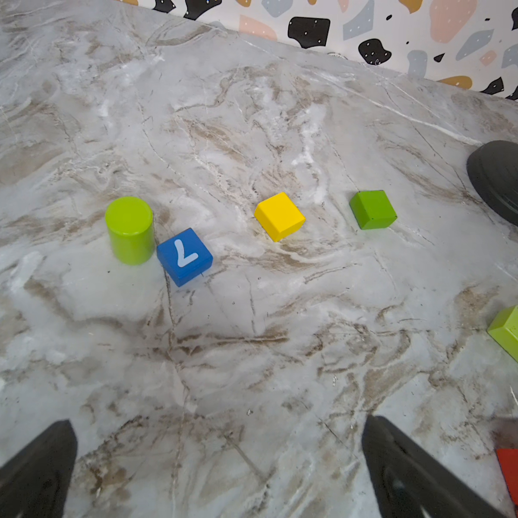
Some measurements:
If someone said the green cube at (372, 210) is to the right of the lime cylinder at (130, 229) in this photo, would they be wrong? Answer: No.
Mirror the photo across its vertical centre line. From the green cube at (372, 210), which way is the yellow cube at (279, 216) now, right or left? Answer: Right.
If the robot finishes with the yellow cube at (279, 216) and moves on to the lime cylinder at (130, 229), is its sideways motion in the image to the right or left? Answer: Left.
